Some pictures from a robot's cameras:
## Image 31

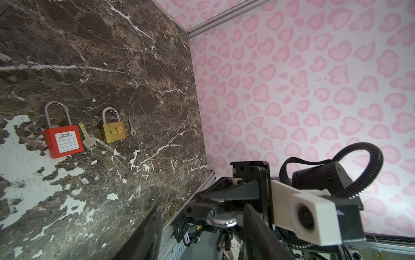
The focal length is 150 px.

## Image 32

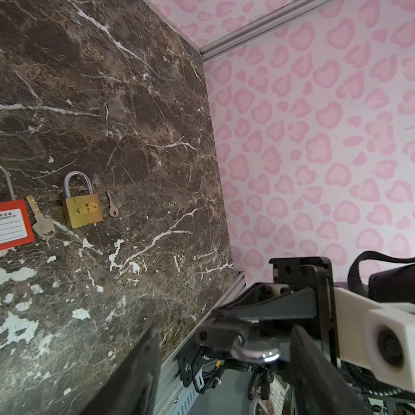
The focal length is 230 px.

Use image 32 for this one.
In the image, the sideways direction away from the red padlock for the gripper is right.
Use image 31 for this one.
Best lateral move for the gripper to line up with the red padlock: left.
